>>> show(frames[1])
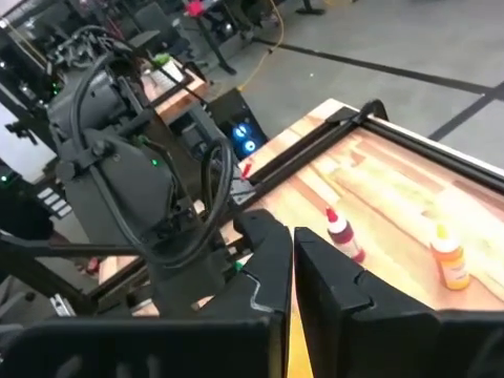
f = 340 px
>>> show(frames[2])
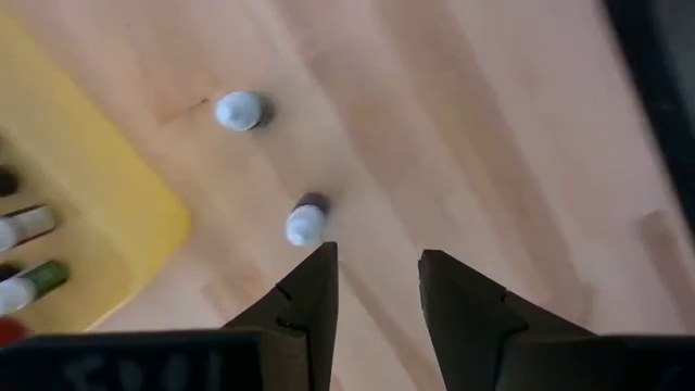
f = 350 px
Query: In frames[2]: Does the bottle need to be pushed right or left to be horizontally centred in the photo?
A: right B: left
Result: A
